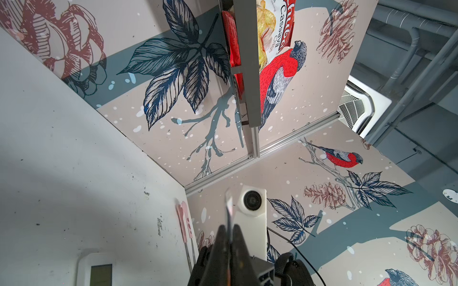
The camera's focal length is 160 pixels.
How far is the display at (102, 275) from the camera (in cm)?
22.9
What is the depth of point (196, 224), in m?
0.779
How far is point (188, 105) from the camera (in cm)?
54.4
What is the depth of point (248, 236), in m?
0.193
